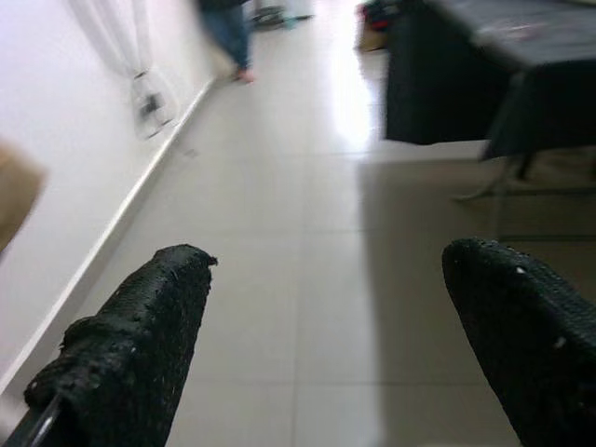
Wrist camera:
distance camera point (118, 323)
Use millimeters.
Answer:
62 mm
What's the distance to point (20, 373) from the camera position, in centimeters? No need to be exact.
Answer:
100 cm
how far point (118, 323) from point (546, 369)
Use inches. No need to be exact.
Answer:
3 in
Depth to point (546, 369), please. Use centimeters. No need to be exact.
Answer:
6 cm
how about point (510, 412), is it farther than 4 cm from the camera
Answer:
yes
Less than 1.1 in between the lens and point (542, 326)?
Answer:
no
